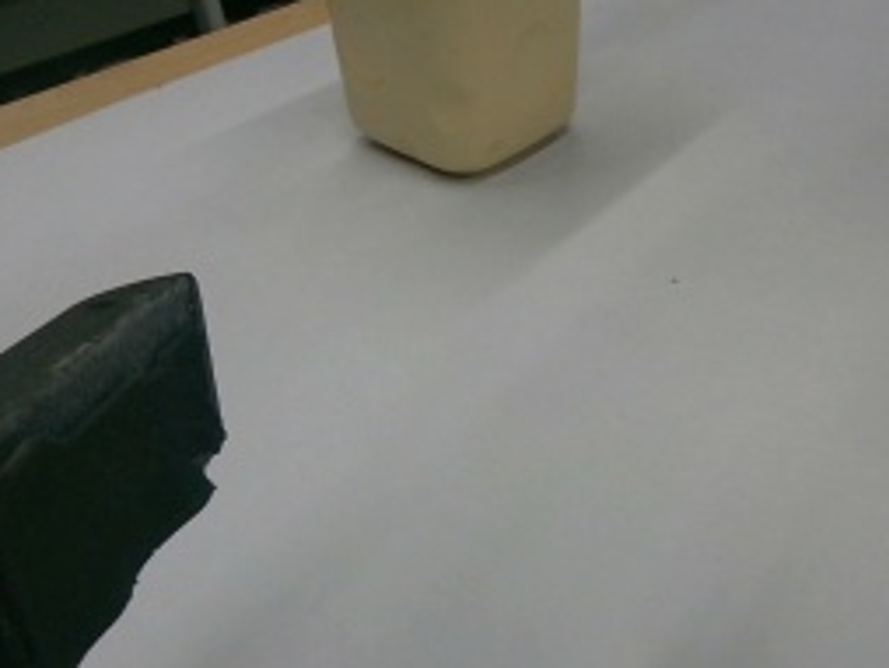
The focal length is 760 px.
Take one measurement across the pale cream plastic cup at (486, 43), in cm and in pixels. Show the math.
Actual size: about 9.7 cm
Edge pixels: (337, 43), (579, 43)
Size in pixels = 579 - 337 = 242 px
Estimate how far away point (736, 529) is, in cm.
18.9
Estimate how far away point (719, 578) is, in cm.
17.9
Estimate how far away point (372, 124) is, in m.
0.319
